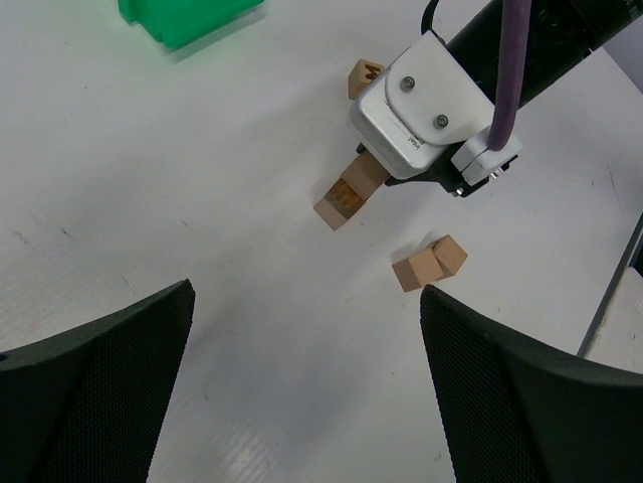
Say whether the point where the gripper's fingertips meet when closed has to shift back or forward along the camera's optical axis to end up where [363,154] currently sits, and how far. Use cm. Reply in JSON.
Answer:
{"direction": "forward", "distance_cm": 16.3}

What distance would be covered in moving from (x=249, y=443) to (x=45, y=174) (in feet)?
0.84

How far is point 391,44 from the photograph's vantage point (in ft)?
1.55

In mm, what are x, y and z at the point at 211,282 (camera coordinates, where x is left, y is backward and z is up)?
(88, -320, -31)

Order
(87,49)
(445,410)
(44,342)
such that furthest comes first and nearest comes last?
(87,49) > (445,410) > (44,342)

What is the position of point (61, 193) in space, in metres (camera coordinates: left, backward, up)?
(0.197, -0.298, 0.038)

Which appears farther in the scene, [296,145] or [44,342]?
[296,145]

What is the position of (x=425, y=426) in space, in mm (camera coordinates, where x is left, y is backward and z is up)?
(-95, -353, -164)

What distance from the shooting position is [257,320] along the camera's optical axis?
32.5 cm

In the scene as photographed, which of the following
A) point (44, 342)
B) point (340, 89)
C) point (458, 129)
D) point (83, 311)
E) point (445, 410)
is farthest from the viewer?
point (340, 89)

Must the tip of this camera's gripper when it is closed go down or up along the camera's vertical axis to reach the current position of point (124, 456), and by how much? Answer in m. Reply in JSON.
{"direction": "down", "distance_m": 0.036}

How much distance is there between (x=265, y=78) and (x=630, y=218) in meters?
0.54

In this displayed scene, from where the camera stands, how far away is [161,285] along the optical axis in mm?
305

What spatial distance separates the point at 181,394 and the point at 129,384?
20.9cm

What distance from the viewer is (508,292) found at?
0.43 metres

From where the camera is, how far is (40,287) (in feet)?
0.91

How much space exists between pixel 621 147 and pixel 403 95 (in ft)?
2.04

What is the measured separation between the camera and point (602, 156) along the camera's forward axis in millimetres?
571

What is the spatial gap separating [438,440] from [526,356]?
32.0cm

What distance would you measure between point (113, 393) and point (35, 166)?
0.916 ft

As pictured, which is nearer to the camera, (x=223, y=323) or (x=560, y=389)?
(x=560, y=389)

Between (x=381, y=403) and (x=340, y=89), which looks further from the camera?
(x=340, y=89)

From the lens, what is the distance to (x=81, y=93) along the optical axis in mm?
324

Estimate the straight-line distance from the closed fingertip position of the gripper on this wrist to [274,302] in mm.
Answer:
191

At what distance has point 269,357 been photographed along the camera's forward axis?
0.32 meters

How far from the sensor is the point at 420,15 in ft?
1.67

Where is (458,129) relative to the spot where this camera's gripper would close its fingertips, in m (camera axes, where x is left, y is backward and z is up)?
(-0.061, -0.007, 0.063)
